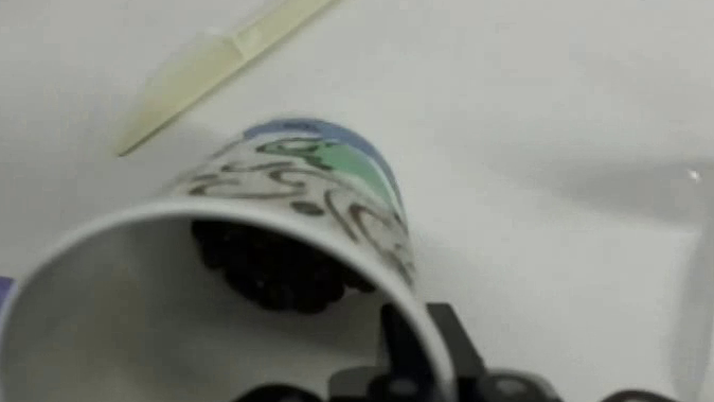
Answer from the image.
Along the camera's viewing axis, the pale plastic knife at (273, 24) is 11.2 inches out.
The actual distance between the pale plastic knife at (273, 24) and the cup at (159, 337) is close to 5.1 inches.
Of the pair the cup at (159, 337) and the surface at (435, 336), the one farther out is the cup at (159, 337).
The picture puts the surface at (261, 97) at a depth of 11.5 inches.
